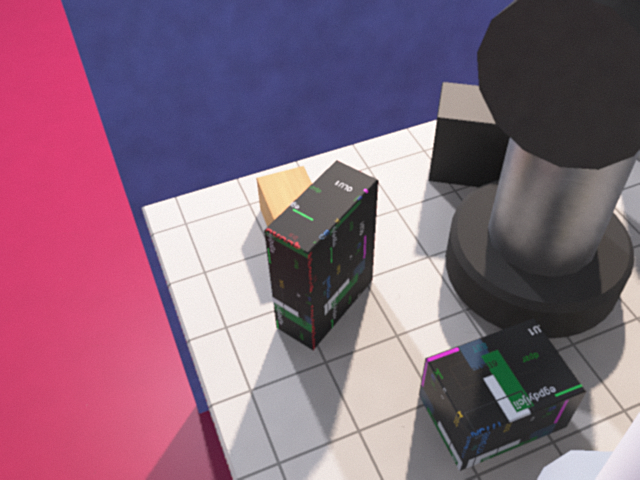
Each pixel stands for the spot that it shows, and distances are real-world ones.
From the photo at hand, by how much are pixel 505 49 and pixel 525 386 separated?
0.169 metres

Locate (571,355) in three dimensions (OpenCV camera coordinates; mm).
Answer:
(152, 70, 416)

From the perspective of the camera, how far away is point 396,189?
511mm

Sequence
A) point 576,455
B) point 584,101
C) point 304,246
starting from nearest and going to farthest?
point 576,455 → point 584,101 → point 304,246

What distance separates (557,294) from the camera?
40.3 cm

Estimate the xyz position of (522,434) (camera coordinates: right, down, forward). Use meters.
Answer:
(0.107, 0.103, 0.365)

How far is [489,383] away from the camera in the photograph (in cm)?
35.8

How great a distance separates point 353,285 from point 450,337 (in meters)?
0.068

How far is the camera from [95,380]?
4.567 feet

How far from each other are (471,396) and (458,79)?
695 mm

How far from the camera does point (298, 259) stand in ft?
1.182

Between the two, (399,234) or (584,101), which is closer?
(584,101)

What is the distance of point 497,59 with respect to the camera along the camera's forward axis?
317 mm

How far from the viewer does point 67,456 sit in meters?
1.288

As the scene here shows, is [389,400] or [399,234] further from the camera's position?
[399,234]

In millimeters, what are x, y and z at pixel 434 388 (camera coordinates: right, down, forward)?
(61, 80, 369)

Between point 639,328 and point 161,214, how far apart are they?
0.330m

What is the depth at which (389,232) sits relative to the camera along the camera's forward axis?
0.484 metres

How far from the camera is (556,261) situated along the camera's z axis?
401 mm

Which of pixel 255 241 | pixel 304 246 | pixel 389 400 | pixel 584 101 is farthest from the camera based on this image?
pixel 255 241

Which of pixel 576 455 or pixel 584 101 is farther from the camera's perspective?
pixel 584 101

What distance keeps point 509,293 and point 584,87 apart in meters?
0.145

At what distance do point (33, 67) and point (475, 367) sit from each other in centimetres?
206.7
